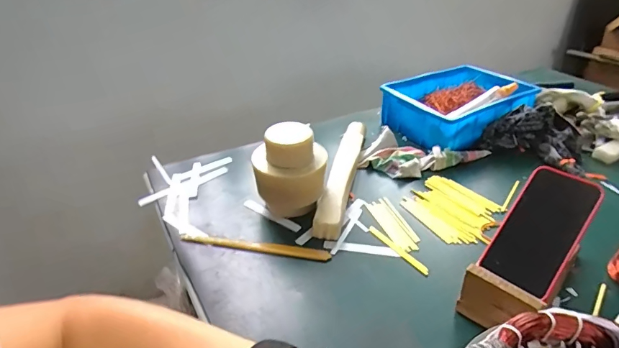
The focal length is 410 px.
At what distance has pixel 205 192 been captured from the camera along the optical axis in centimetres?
68.0

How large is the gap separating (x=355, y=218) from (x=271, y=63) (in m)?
1.105

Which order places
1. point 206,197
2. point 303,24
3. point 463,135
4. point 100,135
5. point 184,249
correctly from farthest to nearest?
point 303,24, point 100,135, point 463,135, point 206,197, point 184,249

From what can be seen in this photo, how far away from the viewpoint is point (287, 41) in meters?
1.508

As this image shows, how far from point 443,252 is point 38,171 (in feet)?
4.418

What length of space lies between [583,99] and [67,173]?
4.968 feet

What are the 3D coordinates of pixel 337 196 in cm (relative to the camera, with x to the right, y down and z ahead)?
(4.3, 3.4, 62.1)

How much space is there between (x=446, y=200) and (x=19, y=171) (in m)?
1.356

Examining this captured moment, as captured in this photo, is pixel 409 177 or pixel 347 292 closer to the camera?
pixel 347 292

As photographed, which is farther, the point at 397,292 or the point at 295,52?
the point at 295,52

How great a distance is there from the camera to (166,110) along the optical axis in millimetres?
1244

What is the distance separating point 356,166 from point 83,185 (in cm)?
111.4

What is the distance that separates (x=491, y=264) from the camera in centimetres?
50.0

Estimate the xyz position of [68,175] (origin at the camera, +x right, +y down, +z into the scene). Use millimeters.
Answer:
(-824, 4, 1397)

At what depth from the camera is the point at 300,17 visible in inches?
55.76

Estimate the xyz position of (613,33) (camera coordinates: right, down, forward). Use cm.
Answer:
(118.1, -54.6, 158.9)

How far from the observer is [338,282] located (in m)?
0.525

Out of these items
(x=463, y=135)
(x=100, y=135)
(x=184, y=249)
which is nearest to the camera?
(x=184, y=249)

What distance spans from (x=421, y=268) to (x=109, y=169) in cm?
114.4

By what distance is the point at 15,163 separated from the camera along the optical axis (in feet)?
4.307

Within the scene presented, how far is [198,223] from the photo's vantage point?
61.5 cm

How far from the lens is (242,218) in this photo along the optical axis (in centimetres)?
62.4

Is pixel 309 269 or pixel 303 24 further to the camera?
pixel 303 24
